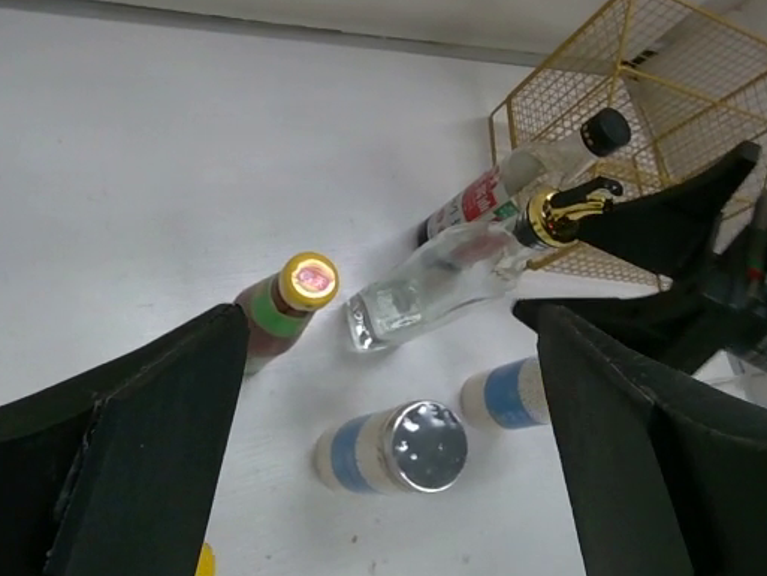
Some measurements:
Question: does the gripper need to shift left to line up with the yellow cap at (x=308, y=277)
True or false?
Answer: true

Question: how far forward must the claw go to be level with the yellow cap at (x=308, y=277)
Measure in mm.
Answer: 116 mm forward.

